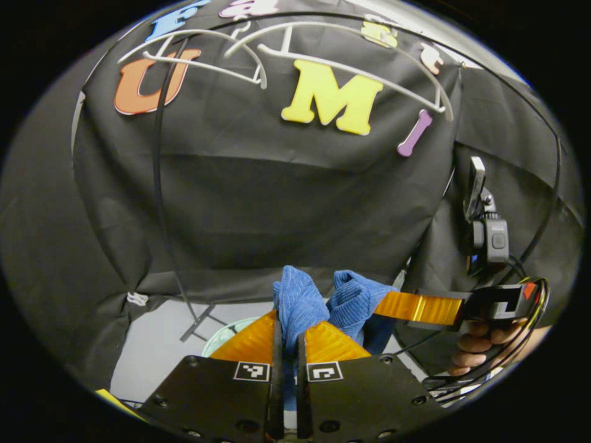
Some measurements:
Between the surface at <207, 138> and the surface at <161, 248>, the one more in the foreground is the surface at <207, 138>.
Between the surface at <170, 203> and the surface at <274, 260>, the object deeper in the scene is the surface at <274, 260>.
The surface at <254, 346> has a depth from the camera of 0.083m.
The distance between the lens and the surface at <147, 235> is 0.642m.
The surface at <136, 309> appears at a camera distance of 0.714m.
